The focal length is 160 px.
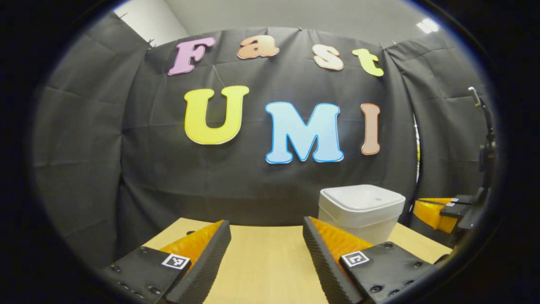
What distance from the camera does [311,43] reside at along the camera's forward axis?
2.409 feet

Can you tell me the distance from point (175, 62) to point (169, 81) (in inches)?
6.49

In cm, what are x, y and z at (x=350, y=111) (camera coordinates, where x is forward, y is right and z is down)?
(72.9, 42.8, -24.4)

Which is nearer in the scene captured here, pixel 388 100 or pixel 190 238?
pixel 190 238

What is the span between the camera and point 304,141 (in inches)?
27.94

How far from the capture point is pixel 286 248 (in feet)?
1.74

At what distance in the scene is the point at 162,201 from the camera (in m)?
0.72

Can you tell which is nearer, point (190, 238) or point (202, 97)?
point (190, 238)

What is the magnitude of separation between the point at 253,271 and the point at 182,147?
0.72m

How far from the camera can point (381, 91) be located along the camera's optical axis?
750 millimetres

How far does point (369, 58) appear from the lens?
755 millimetres

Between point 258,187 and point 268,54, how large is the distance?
0.82 meters

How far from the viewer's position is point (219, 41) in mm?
732

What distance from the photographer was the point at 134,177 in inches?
27.48

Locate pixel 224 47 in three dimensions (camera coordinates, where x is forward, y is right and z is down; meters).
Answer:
(0.732, -0.268, -0.728)

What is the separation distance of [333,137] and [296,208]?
1.462 feet

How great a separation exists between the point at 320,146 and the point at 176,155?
730mm

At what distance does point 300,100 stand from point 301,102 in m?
0.01

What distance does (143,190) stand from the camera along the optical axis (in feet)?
2.32

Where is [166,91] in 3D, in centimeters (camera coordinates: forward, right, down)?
(71.4, -60.9, -40.8)
